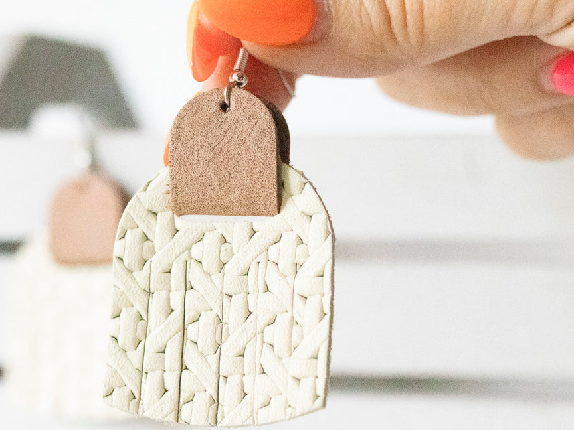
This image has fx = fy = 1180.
[INFO] 3D dist the wooden slat near (346, 184) to the point at (468, 284): 3.1 cm
[INFO] the wooden slat near (346, 184) depth (from camera): 23.2 cm
[INFO] distance camera to the blurred second earring near (66, 303): 24.1 cm
[INFO] the point at (468, 284) vs the point at (226, 404) farther: the point at (468, 284)
[INFO] depth of the point at (191, 269): 15.9 cm
[INFO] the point at (402, 281) range from camera: 23.2 cm
[INFO] d(the point at (191, 269), the blurred second earring near (66, 303)): 8.7 cm
